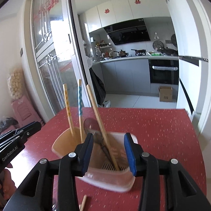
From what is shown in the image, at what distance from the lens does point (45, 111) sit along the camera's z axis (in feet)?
3.520

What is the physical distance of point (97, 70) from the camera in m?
2.068

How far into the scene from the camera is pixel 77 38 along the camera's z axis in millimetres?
472

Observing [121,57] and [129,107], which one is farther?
[121,57]

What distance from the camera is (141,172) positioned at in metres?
0.060

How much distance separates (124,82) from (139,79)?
338mm

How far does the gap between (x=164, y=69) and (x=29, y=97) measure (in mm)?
2241

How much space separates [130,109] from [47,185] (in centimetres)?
48.2

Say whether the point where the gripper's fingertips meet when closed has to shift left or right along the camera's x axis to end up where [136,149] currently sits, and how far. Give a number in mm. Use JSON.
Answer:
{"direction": "right", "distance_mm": 24}

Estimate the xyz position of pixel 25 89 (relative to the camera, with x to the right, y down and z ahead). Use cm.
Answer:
(-119.4, -26.1, 111.4)

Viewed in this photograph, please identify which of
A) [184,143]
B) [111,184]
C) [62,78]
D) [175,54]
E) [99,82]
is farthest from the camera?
[175,54]

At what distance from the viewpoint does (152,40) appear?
5.376 ft

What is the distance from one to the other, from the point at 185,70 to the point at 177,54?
104.1 centimetres

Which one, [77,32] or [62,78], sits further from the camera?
[62,78]

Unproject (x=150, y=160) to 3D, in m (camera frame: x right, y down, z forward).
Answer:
(0.037, 0.044, 0.066)

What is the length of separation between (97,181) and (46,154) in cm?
26.6

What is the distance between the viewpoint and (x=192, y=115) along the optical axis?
411 millimetres

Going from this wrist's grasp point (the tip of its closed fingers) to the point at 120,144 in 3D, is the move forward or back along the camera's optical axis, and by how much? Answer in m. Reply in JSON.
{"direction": "forward", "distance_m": 0.047}

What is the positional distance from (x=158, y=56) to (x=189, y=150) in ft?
5.455

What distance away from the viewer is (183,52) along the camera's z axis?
1.950ft

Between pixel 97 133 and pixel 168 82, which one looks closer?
pixel 97 133

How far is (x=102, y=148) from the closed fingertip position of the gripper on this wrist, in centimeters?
6.2

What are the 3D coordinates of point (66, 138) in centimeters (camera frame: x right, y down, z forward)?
(-8.7, 7.1, 20.1)

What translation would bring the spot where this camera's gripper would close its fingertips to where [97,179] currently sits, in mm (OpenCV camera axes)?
(-21, 97, 24)

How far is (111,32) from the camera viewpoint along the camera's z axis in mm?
1895

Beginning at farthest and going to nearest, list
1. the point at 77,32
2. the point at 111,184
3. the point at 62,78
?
1. the point at 62,78
2. the point at 77,32
3. the point at 111,184

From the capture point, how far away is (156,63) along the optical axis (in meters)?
1.470
